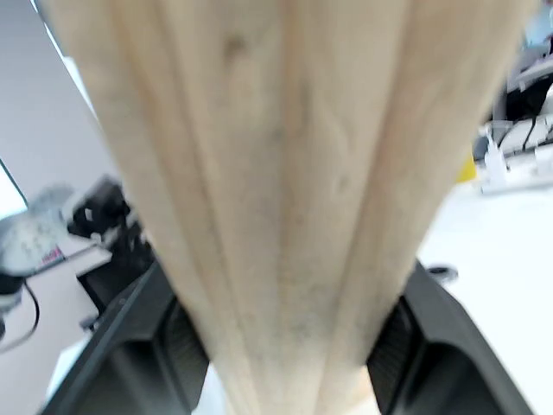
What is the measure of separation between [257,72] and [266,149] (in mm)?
10

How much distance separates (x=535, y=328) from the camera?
250 mm

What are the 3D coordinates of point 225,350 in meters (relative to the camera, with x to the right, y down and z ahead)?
(-0.014, 0.033, 0.066)

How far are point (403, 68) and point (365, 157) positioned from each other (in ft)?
0.040

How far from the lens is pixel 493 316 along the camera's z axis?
11.18 inches

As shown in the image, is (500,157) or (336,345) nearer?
(336,345)

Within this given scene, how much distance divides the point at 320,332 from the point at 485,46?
0.058 metres

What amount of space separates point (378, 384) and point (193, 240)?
0.182 feet

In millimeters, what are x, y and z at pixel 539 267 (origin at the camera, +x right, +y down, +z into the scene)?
(318, 60, 320)

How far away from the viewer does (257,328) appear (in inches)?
2.36

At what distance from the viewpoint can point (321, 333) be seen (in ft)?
0.198

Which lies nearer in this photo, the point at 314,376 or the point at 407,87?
the point at 407,87

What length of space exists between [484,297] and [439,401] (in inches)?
13.29

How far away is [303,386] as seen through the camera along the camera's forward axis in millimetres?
75

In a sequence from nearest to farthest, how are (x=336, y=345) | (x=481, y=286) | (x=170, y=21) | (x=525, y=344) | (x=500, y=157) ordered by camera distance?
1. (x=170, y=21)
2. (x=336, y=345)
3. (x=525, y=344)
4. (x=481, y=286)
5. (x=500, y=157)

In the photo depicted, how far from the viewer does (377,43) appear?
0.107 feet

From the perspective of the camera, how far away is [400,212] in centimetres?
4.6

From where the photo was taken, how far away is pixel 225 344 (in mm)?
64

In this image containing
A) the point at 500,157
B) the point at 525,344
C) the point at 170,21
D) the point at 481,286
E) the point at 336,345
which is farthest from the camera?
the point at 500,157

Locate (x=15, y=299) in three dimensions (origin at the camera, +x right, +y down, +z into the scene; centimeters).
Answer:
(-34.8, 10.5, 33.9)

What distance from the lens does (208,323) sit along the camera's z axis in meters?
0.061

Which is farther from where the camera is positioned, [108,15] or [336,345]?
[336,345]
